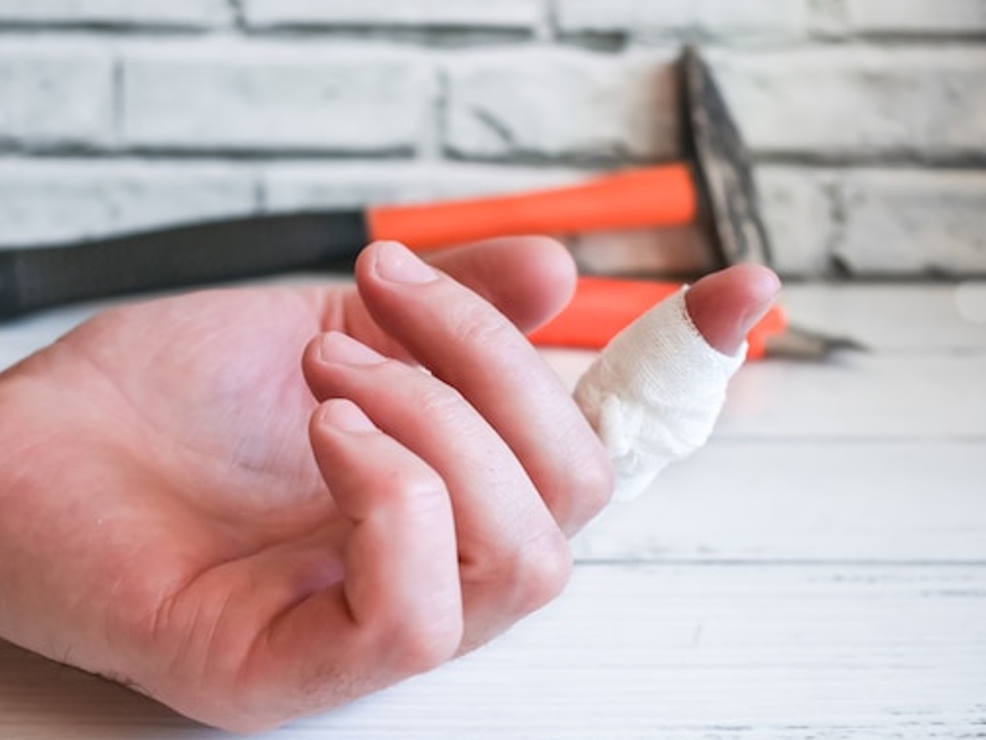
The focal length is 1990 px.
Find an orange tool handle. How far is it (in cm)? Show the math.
Position in the image: (547, 211)
Edges: (368, 231), (696, 192)
Apparent span = √((696 - 368)² + (231 - 192)²) = 330 px
Real span ≈ 12.2 cm
Distance from the camera = focal length · real span / apparent span = 1990 · 12.2 / 330 = 73.6 cm
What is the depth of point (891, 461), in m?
0.616
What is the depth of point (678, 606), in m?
0.536
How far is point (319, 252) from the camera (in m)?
0.729
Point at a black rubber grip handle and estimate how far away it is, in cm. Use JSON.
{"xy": [164, 258], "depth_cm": 70.8}
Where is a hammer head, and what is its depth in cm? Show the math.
Position in the image: (721, 168)
Edges: (686, 47), (748, 262)
Apparent span = √((748 - 686)² + (262 - 47)²) = 224 px
Real span ≈ 8.4 cm
Distance from the camera = focal length · real span / apparent span = 1990 · 8.4 / 224 = 74.6 cm
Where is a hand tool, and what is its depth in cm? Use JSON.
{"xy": [416, 223], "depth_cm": 72.6}
